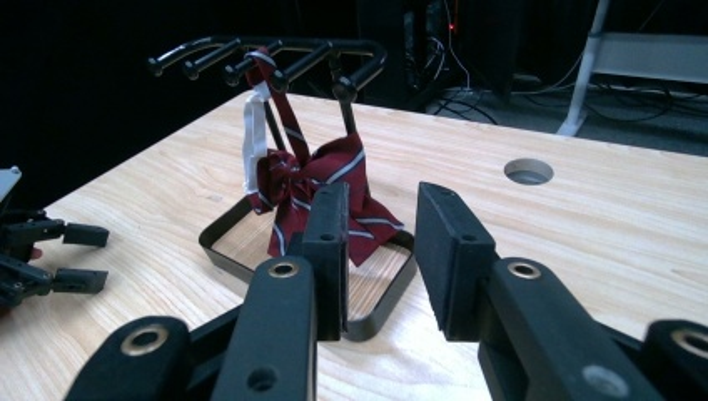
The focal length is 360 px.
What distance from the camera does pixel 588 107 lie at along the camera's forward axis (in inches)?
66.26

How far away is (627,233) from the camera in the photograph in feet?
1.022

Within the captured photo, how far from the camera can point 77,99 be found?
85.2 centimetres

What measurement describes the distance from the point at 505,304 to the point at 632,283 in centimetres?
28.6

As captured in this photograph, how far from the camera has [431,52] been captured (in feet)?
6.104

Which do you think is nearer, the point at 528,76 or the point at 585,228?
the point at 585,228

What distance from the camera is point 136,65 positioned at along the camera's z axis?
3.129ft

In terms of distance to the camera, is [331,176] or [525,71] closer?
[331,176]

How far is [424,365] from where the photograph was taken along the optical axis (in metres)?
0.254

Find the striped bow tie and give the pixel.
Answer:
[346, 162]

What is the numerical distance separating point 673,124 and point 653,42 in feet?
1.450

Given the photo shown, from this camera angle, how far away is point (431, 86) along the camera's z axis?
1830 mm

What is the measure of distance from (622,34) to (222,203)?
5.002ft

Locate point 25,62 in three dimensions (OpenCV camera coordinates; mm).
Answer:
(-693, -291, 764)

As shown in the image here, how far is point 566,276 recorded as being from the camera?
0.289m

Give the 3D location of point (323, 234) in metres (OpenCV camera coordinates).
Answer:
(-0.006, 0.007, 0.077)

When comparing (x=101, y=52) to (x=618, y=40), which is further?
(x=618, y=40)

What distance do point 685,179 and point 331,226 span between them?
42.3 cm
